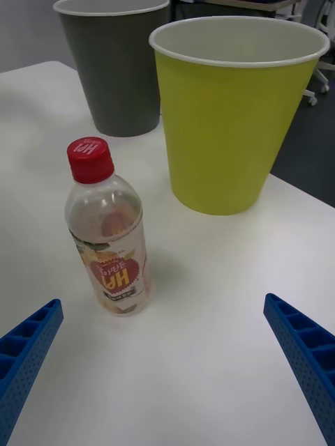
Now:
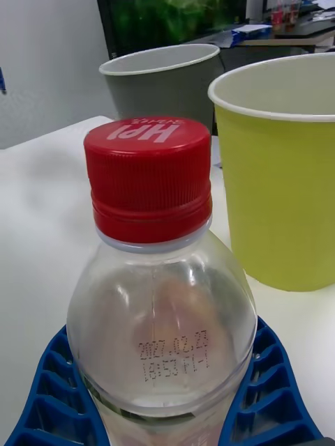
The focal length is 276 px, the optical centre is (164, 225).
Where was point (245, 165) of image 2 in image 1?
[176, 103]
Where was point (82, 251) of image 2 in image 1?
[38, 185]
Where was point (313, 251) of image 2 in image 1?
[228, 179]
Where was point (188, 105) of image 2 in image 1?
[139, 54]
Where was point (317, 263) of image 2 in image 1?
[232, 190]
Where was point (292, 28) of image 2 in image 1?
out of view
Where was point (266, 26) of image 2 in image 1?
out of view
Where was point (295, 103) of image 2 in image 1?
[227, 59]
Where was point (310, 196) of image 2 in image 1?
[223, 130]
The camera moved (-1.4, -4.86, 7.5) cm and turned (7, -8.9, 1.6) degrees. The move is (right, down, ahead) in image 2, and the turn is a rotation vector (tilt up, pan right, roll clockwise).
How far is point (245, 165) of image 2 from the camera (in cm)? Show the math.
Match in image 1: (176, 103)
Lens distortion: small
Without the rotation = (176, 103) rotated by (-7, 8.9, -1.6) degrees = (215, 139)
Shift in x = 215 - 245 = -30 px
Pixels from centre = 215 - 164 = 51 px
Depth = (focal length × move right - pixels from centre × move ahead) / shift = (276 × (-1.4) - 51 × 7.5) / (-30) = (-386.4 - 382.5) / (-30) = -768.9 / (-30) = 25.6 cm
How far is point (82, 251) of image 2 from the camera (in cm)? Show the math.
Match in image 1: (38, 185)
Lens distortion: small
Without the rotation = (38, 185) rotated by (-7, 8.9, -1.6) degrees = (87, 223)
Shift in y = 223 - 251 = -28 px
Pixels from centre = 223 - 225 = -2 px
Depth = (focal length × move down - pixels from centre × move ahead) / shift = (276 × (-4.86) - (-2) × 7.5) / (-28) = (-1341.36 - (-15)) / (-28) = -1326.36 / (-28) = 47.4 cm
